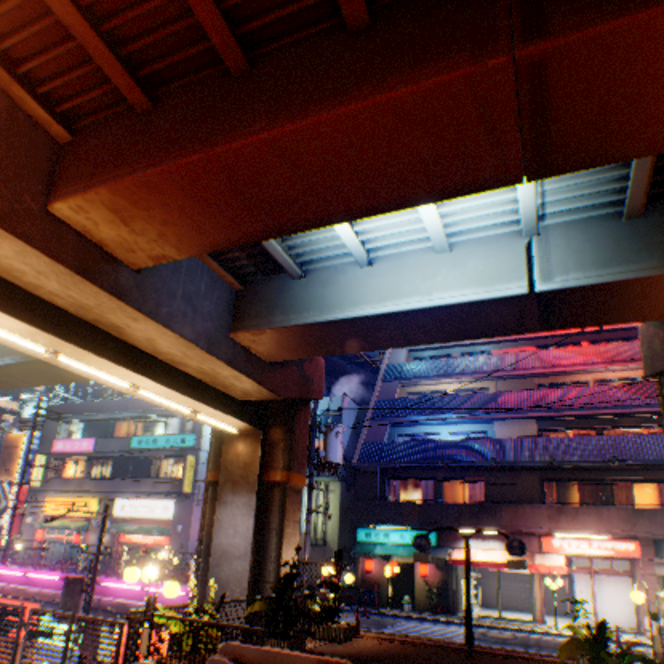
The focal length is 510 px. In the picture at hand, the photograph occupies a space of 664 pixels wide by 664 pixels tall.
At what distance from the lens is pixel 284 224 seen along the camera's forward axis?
28.9 ft

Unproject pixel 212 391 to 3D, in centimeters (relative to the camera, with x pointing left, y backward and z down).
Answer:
(346, -1440, 176)

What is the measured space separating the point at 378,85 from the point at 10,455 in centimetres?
5042

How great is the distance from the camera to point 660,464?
22774 millimetres

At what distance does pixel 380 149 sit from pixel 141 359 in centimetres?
767

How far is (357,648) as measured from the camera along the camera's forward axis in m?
13.0

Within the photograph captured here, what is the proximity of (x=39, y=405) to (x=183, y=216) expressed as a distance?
24071 millimetres

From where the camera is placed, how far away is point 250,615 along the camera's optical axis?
14598mm

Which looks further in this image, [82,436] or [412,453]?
[82,436]

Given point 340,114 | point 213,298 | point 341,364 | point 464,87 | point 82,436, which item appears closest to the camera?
point 464,87

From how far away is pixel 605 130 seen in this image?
6809mm

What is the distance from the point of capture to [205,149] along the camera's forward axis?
747 centimetres

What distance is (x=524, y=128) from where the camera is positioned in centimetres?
682

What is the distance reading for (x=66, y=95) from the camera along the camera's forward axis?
869 centimetres

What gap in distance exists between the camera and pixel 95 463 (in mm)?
37718

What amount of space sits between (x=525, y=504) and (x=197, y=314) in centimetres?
1937

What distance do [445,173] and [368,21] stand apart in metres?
2.10

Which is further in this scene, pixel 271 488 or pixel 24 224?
pixel 271 488

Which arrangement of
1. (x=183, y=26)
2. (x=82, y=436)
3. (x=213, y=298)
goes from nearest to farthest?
(x=183, y=26) → (x=213, y=298) → (x=82, y=436)

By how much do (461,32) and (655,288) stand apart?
6.52 meters

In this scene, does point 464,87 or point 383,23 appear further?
point 383,23

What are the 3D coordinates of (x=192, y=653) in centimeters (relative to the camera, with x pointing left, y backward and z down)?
(257, -864, 594)

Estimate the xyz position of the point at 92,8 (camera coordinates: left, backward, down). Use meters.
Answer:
(3.31, -7.48, -4.34)
